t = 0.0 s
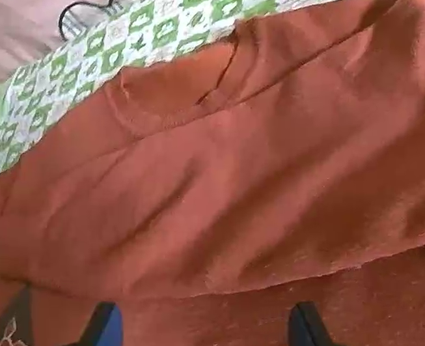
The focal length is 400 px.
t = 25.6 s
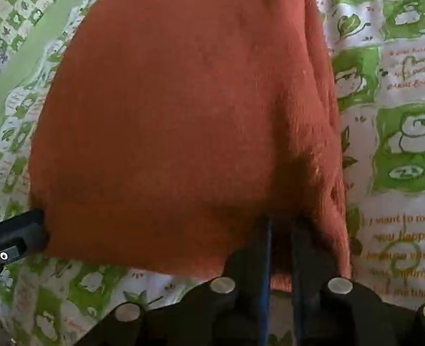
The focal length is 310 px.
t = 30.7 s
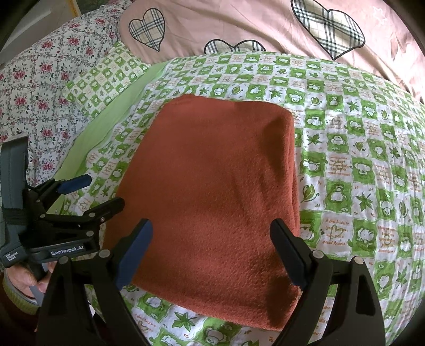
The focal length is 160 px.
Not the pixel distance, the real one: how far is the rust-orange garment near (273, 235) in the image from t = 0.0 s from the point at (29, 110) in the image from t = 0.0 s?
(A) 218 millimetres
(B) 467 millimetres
B
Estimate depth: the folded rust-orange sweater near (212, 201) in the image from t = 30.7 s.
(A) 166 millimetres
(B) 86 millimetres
A
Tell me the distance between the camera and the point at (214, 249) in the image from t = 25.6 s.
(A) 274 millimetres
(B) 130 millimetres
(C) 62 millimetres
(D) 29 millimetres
B
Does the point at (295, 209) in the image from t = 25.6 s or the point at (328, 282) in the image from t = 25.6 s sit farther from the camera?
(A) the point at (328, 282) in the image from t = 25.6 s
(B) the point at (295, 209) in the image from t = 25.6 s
B
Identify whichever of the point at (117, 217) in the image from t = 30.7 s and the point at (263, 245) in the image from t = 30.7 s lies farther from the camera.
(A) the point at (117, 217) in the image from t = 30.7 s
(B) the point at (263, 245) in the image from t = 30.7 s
A
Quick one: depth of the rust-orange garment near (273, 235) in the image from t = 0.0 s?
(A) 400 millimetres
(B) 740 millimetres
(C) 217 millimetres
C
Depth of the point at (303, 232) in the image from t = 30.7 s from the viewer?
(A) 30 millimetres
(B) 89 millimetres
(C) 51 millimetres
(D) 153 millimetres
D
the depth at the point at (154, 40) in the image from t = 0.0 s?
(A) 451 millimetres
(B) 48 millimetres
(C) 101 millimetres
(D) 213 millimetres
A
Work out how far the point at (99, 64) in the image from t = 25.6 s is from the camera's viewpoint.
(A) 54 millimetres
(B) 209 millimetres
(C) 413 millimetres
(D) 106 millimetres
B
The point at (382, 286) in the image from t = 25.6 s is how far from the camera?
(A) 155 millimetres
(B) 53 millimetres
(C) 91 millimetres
C
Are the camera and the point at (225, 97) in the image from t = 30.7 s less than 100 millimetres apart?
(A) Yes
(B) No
B
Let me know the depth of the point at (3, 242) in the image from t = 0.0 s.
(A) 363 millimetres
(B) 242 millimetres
A
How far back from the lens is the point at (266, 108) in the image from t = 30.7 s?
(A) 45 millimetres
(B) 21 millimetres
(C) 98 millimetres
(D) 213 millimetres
D
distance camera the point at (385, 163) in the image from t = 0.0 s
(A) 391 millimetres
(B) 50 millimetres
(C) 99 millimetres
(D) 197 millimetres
D
